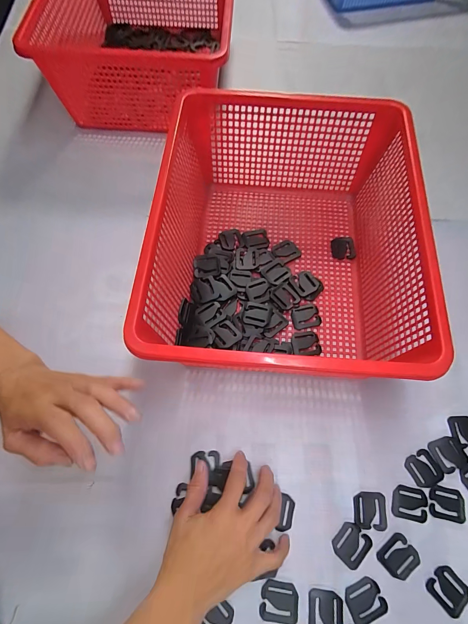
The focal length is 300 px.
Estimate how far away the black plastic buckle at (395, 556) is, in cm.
33.0
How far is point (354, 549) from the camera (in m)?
0.332
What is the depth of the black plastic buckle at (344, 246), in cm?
46.5
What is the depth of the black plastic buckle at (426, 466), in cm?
36.0
